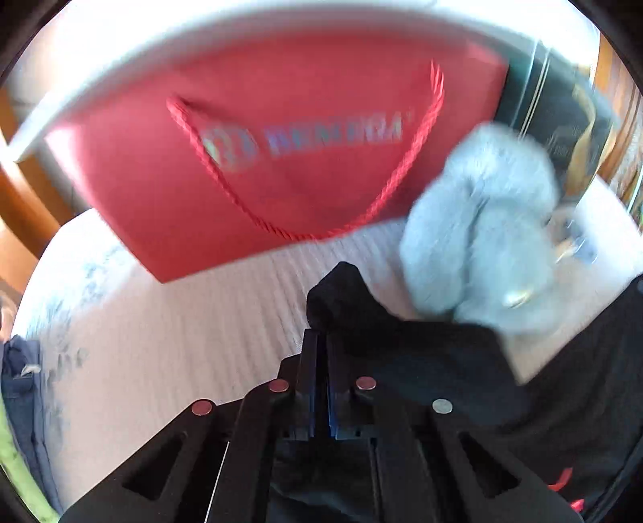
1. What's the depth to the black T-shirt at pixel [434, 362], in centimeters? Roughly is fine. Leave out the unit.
11
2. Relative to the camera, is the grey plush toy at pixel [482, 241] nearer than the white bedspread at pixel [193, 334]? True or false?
True.
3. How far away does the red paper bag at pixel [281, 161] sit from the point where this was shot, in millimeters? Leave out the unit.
121
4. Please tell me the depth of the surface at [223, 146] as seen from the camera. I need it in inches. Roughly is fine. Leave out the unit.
4
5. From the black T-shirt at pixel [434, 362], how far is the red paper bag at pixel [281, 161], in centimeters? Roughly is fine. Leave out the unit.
13
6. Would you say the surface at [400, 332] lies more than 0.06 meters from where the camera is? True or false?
True.
